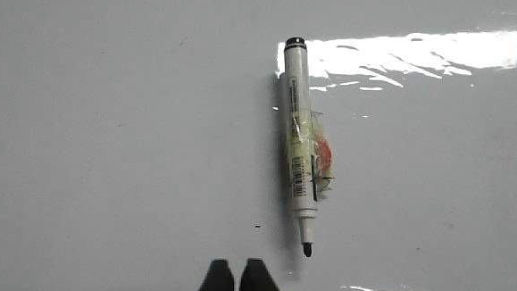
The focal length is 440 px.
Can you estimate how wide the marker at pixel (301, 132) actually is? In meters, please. 0.015
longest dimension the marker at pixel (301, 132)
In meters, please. 0.134
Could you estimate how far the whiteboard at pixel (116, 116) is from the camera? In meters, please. 0.288
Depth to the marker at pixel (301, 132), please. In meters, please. 0.261
